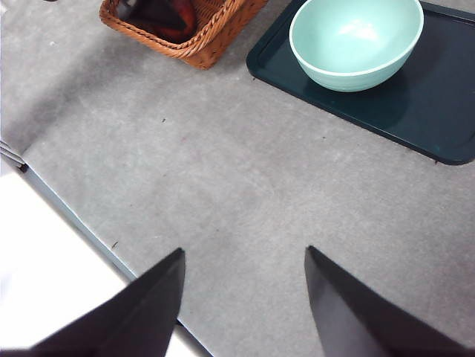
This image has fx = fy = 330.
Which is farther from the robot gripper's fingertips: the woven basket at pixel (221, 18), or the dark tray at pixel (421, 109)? the woven basket
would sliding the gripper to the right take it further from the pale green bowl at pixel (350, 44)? no
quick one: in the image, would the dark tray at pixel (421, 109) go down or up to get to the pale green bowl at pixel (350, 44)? up
